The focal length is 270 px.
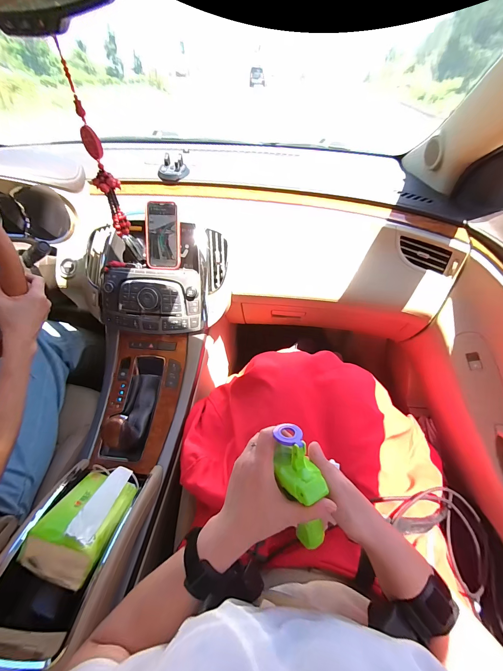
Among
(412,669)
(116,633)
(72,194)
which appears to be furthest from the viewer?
(72,194)

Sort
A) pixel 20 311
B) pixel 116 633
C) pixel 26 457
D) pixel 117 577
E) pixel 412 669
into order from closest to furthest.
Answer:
1. pixel 412 669
2. pixel 116 633
3. pixel 117 577
4. pixel 20 311
5. pixel 26 457

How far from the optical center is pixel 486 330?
552 mm

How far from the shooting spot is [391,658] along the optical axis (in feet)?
0.683

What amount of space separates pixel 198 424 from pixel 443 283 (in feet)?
2.091

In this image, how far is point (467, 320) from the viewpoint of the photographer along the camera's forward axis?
585 mm

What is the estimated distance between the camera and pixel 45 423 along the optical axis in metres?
0.647

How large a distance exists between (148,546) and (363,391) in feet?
1.594

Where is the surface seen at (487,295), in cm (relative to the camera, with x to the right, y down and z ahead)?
(47.0, -8.0, 54.5)

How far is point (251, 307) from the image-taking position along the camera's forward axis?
0.764 meters

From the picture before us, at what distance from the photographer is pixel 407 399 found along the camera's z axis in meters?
0.843

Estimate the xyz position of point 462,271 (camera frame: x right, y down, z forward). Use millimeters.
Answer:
(454, -139, 590)

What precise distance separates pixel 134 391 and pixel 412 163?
1.013 meters

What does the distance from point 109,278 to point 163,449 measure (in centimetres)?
41.4

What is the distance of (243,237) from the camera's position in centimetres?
68.2

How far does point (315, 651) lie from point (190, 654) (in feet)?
0.318

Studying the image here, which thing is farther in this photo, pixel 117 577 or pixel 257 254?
pixel 257 254

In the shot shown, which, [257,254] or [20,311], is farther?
[257,254]

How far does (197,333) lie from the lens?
0.689 m

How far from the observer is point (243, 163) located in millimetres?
821

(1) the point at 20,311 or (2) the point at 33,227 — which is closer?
(1) the point at 20,311

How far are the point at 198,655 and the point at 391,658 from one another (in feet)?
0.482

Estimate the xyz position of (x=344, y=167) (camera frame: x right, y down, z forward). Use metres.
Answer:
(0.278, -0.501, 0.819)
